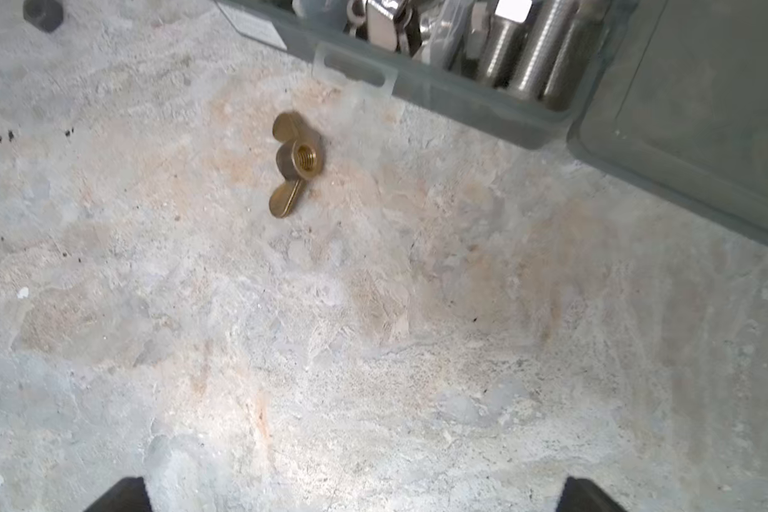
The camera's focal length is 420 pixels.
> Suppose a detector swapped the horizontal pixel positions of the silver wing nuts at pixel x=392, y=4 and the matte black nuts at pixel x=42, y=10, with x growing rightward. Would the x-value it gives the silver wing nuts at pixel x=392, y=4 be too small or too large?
too small
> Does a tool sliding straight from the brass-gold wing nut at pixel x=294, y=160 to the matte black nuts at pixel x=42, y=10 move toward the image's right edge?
no
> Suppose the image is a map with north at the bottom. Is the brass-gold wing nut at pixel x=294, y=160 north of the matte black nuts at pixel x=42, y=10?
yes
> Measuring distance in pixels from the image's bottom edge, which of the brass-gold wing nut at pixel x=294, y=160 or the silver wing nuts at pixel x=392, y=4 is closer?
the brass-gold wing nut
